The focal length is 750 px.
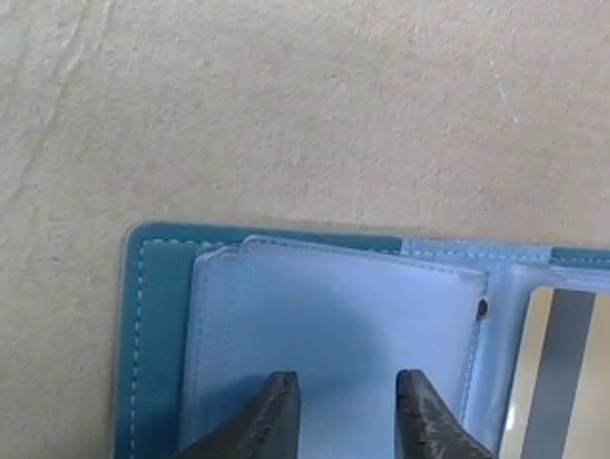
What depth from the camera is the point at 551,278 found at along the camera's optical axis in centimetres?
17.7

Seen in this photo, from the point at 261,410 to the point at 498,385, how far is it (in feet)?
0.26

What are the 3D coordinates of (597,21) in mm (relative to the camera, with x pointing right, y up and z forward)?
(71, 50, 176)

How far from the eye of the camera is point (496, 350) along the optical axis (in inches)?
6.86

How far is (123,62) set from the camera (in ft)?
0.45

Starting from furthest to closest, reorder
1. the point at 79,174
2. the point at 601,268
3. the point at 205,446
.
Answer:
the point at 601,268, the point at 79,174, the point at 205,446

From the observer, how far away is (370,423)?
0.17m

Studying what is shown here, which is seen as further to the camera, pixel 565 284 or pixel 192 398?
pixel 565 284

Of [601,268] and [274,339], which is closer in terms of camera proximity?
[274,339]

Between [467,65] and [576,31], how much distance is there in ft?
0.11

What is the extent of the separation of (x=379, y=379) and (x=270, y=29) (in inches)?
3.10

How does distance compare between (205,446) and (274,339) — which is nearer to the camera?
(205,446)

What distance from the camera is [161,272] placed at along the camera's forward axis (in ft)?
0.48

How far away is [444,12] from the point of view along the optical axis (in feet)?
0.53

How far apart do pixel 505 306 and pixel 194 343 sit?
0.07 metres

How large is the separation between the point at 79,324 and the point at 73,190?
0.03 m

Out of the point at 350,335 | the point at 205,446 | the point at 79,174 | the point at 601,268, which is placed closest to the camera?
the point at 205,446

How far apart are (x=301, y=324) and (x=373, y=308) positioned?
1.7cm

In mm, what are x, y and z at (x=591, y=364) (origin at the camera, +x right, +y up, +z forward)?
(73, -35, 182)

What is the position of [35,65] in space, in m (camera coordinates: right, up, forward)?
(-0.046, 0.028, 0.133)

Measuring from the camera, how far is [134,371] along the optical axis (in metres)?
0.15

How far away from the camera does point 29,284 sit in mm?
139

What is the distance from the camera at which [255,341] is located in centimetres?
15.6
